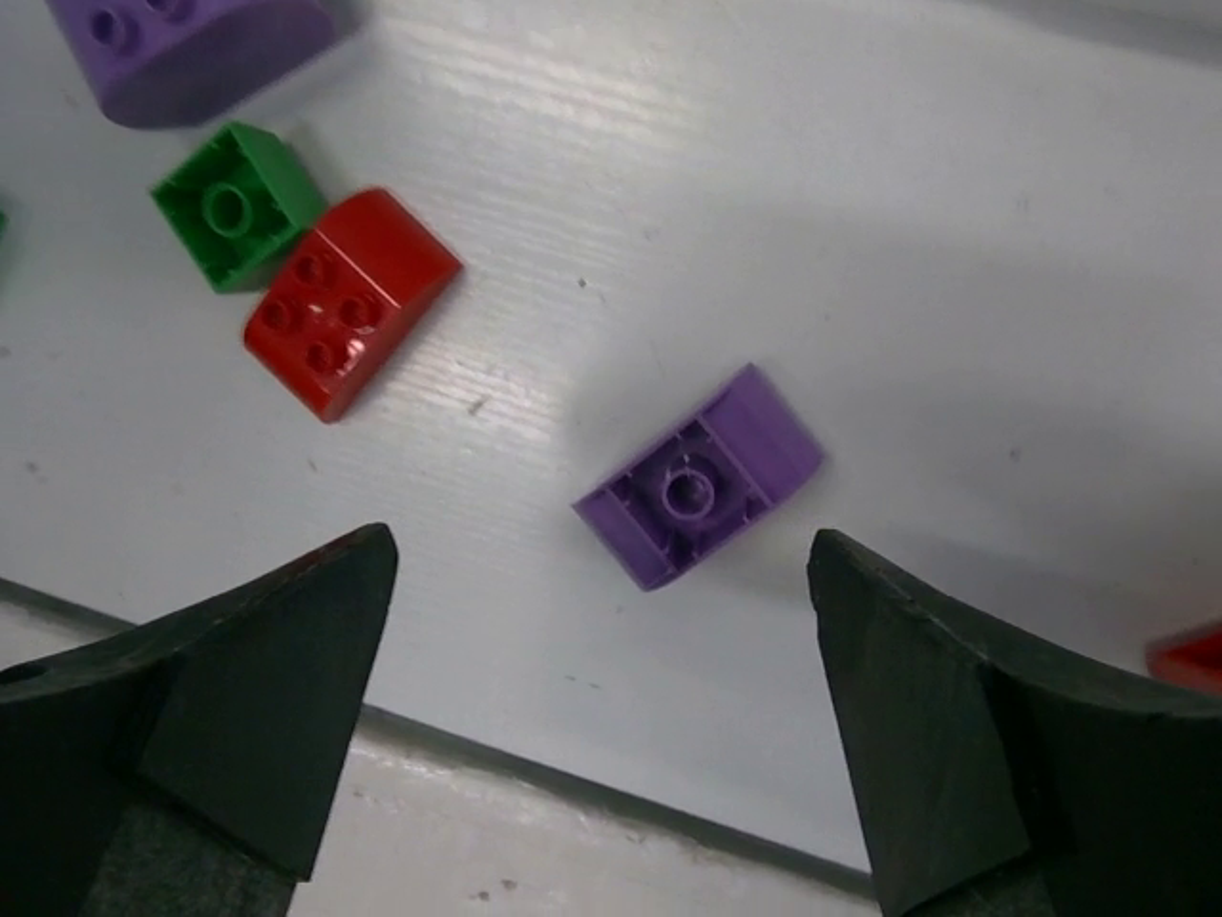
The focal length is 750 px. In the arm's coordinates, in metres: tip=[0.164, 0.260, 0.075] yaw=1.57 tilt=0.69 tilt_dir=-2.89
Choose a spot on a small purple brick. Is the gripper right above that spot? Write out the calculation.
Small purple brick: pixel (736, 459)
Going straight down, the gripper lands at: (654, 477)
Error right in the image ~ 0.022 m
Error up in the image ~ 0.008 m
Image right, in the arm's axes = (cos(yaw), sin(yaw)) = (cos(1.57), sin(1.57)) = (0.001, 1.000)
Image up, in the arm's axes = (-sin(yaw), cos(yaw)) = (-1.000, 0.001)
Move = error right * image right + error up * image up = 0.022 * (0.001, 1.000) + 0.008 * (-1.000, 0.001) = (-0.008, 0.022) m
Goal = tip + move = (0.164, 0.260) + (-0.008, 0.022) = (0.156, 0.282) m
Length of the move = sqrt((-0.008)**2 + 0.022**2) = 0.023 m
Lined up (within 0.02 m)? 0.023 >= 0.02, so no
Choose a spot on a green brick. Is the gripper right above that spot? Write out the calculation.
Green brick: pixel (239, 201)
Going straight down, the gripper lands at: (654, 477)
Error right in the image ~ -0.108 m
Error up in the image ~ 0.074 m
Image right, in the arm's axes = (cos(yaw), sin(yaw)) = (cos(1.57), sin(1.57)) = (0.001, 1.000)
Image up, in the arm's axes = (-sin(yaw), cos(yaw)) = (-1.000, 0.001)
Move = error right * image right + error up * image up = -0.108 * (0.001, 1.000) + 0.074 * (-1.000, 0.001) = (-0.074, -0.108) m
Goal = tip + move = (0.164, 0.260) + (-0.074, -0.108) = (0.090, 0.152) m
Length of the move = sqrt((-0.074)**2 + (-0.108)**2) = 0.131 m
Lined up (within 0.02 m)? 0.131 >= 0.02, so no
